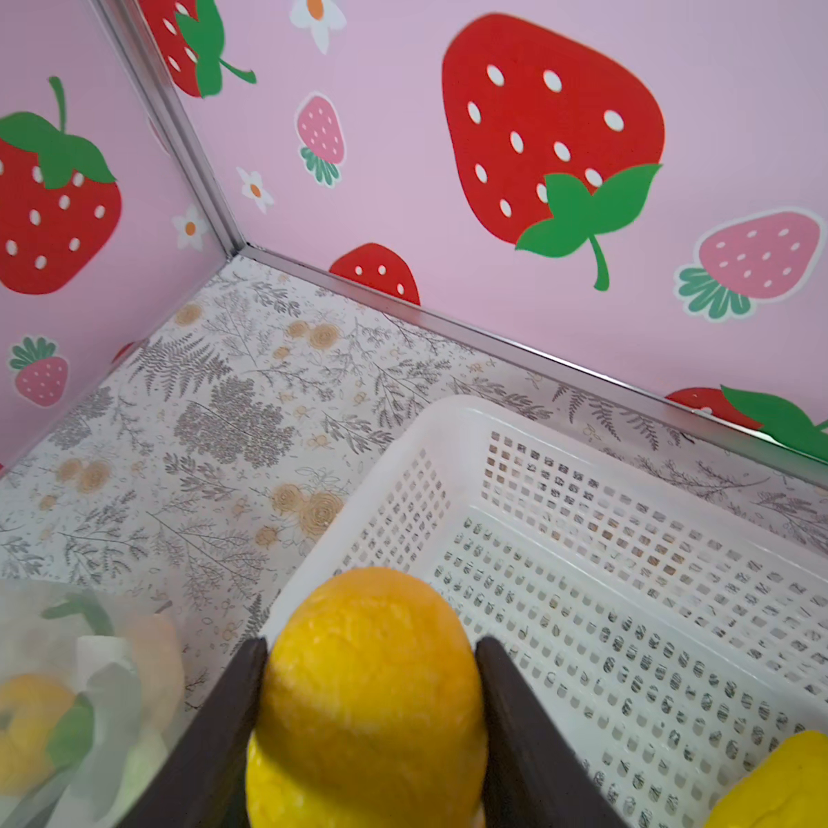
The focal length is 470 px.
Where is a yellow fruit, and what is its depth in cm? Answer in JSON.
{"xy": [368, 740], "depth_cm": 7.1}
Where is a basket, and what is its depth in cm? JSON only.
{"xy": [691, 639], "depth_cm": 33.3}
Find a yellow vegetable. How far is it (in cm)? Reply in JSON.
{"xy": [5, 763], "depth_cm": 28.6}
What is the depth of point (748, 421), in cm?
41.8
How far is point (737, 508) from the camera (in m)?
0.376
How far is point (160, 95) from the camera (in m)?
0.589
